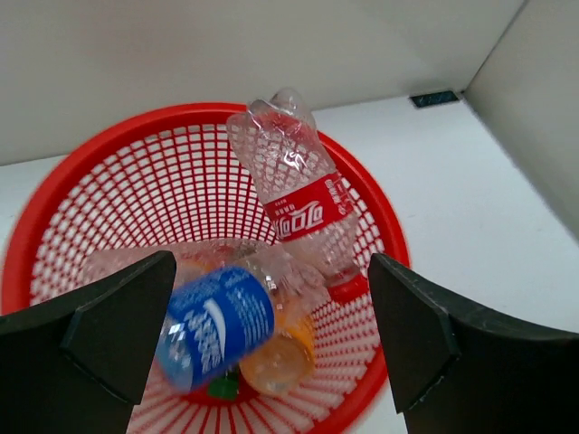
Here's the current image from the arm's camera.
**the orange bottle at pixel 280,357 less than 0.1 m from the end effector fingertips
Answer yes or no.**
no

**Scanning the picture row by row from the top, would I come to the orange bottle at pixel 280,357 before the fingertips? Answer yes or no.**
no

